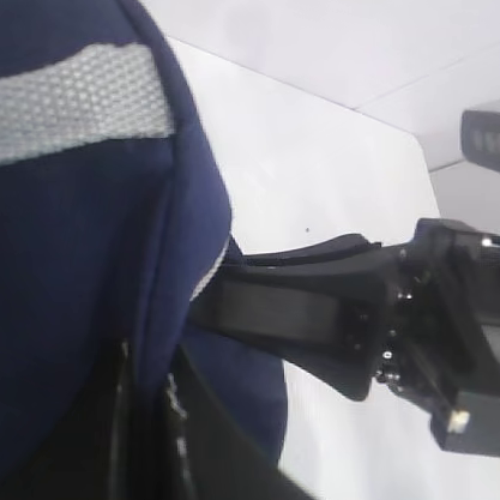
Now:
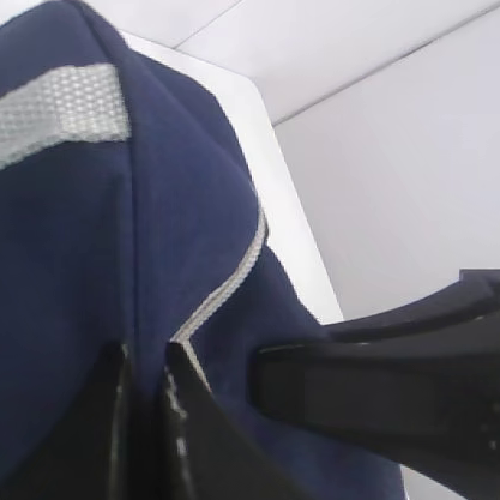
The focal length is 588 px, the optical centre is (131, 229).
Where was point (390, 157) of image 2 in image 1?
out of view
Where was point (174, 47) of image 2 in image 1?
[351, 109]
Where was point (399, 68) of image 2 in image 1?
out of view
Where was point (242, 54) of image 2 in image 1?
[412, 116]
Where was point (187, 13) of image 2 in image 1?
[373, 84]
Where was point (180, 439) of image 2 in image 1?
on the gripper
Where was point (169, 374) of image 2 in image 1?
on the gripper
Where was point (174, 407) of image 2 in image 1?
on the gripper
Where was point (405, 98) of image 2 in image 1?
out of view
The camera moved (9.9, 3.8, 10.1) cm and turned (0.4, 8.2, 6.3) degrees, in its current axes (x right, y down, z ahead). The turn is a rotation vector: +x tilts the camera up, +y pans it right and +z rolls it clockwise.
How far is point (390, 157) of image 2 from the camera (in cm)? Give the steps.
Match in image 1: out of view, so can't triangulate
Depth by eye ≈ 84.8 cm
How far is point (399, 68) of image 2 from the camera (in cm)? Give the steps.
Match in image 1: out of view, so can't triangulate
Depth by eye ≈ 85.2 cm
